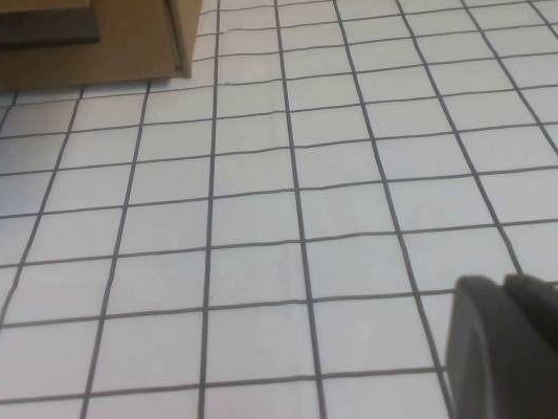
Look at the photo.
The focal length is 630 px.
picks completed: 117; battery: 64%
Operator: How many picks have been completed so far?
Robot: So far, 117 picks have been completed.
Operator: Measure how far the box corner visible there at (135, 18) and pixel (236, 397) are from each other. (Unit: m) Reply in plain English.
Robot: About 0.279 m apart.
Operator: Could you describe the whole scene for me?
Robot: A white surface covered in dark grid lines fills most of the view. Part of a brown, box-like object with a dark strip across it sits in the top left corner. A dark, out-of-focus shape, probably part of the gripper, comes in at the bottom right.
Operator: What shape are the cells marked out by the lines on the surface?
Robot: Roughly square or rectangular
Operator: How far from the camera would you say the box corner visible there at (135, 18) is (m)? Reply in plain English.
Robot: Depth: 0.427 m.
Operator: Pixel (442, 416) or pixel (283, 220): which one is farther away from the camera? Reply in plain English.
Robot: The more distant is pixel (283, 220).
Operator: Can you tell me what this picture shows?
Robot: It shows a white surface marked with a dark grid, with part of a brown box-like object at the top left and a dark, blurry shape at the lower right.
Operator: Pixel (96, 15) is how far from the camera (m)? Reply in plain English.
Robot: I'd estimate 0.424 m.
